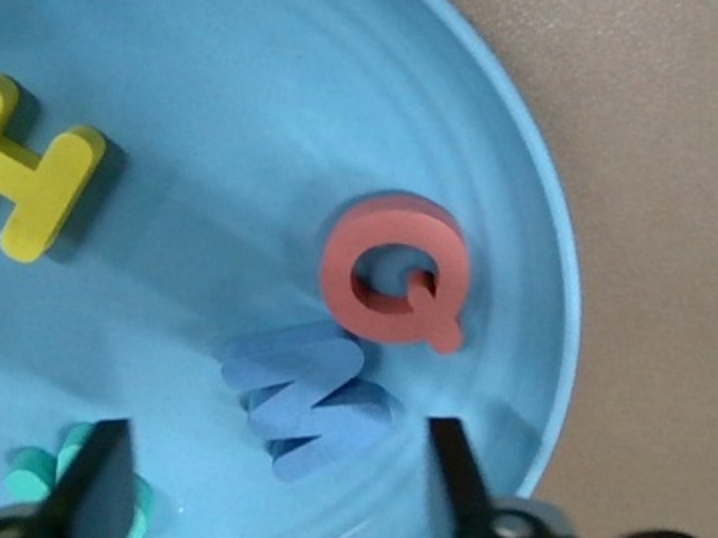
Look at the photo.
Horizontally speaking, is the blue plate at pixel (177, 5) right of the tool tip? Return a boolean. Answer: false
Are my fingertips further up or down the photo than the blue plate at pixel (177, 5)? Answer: down
